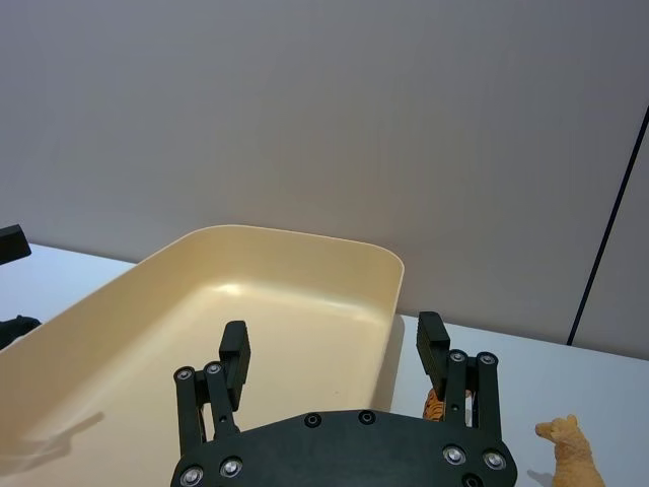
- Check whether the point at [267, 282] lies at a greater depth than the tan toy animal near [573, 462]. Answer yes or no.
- yes
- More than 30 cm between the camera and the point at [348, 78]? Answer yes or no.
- yes
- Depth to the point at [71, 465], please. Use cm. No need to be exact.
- 29 cm
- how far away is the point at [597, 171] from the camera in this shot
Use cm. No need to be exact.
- 33 cm
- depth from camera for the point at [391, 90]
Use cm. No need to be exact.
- 35 cm
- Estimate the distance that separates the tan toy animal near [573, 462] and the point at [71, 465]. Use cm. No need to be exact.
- 33 cm
